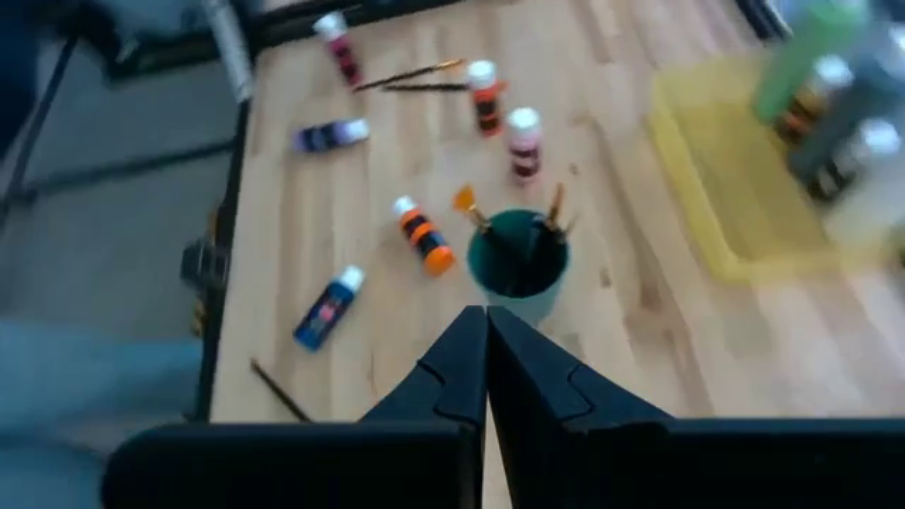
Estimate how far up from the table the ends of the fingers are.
The drop is 36.5 cm.
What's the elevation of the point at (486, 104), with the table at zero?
It's 5.7 cm up.
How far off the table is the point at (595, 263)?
It's 0.0 cm up.
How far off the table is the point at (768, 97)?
It's 3.2 cm up.
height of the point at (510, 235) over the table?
It's 10.6 cm up.
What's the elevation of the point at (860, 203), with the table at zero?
It's 6.1 cm up.
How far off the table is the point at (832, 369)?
Its height is 0.0 cm.
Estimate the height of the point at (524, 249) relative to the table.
Its height is 9.2 cm.
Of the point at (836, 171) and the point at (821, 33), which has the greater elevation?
The point at (821, 33) is higher.
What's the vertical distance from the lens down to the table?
The camera is at 47.1 cm.
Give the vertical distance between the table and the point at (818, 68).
Its height is 9.8 cm.
